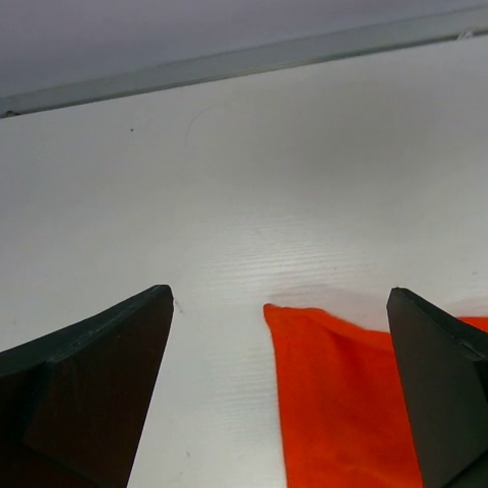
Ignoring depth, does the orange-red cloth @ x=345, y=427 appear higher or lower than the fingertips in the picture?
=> lower
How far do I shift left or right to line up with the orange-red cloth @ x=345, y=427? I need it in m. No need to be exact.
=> 0.04 metres right
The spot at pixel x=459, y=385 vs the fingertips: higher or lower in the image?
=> lower
